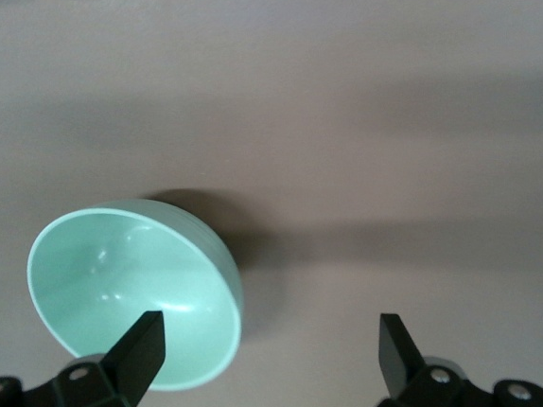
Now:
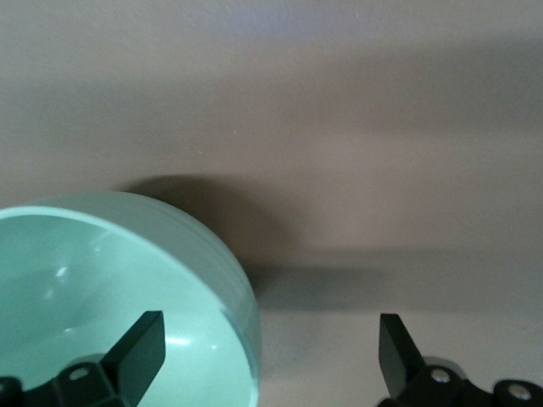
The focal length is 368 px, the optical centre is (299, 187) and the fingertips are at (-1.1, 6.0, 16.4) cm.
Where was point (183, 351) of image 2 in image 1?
[186, 315]
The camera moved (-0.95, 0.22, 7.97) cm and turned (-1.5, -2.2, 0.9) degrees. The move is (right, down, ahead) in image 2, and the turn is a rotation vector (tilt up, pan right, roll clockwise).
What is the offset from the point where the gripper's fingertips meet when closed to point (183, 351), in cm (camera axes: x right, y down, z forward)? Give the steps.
Same point in image 1: (186, 315)
Lens distortion: small
Corrected for the turn = (186, 315) rotated by (1.5, 2.2, -0.9) degrees = (204, 305)
Parallax in y = 305 - 351 = -46 px
Pixels from centre = 305 - 187 = 118 px
Depth = (focal length * move down - pixels from centre * move ahead) / parallax = (368 * 0.22 - 118 * 7.97) / (-46) = (80.96 - 940.46) / (-46) = -859.5 / (-46) = 18.7 cm
Right of the camera = (x - centre x) * depth / focal length = (183 - 299) * 18.7 / 368 = -5.9 cm
Down from the camera = (y - centre y) * depth / focal length = (351 - 187) * 18.7 / 368 = 8.3 cm
From the fingertips = (right, down, depth) - fingertips = (-5.9, 8.3, 18.7) - (-1.1, 6.0, 16.4) = (-4.8, 2.3, 2.3) cm
Would closing now pinch that exact spot? no
